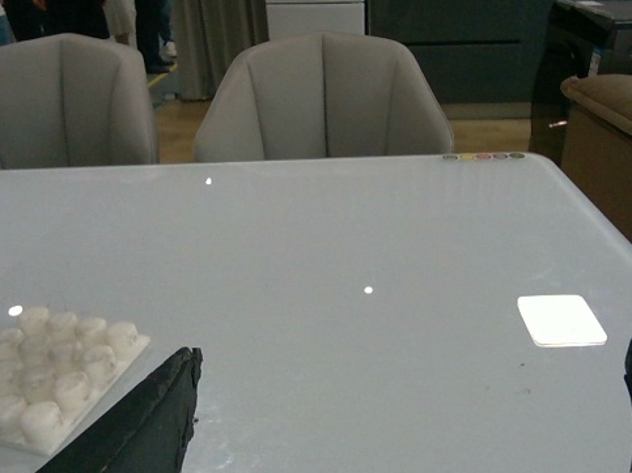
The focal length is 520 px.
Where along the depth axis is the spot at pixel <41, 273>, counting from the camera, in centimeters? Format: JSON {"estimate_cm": 62.1}
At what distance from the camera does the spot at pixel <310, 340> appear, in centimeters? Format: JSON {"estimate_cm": 49.4}
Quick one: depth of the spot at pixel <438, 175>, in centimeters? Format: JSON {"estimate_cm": 80.3}
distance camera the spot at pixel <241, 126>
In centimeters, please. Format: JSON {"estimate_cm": 95.5}
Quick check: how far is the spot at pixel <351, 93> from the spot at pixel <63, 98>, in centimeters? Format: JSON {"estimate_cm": 56.2}
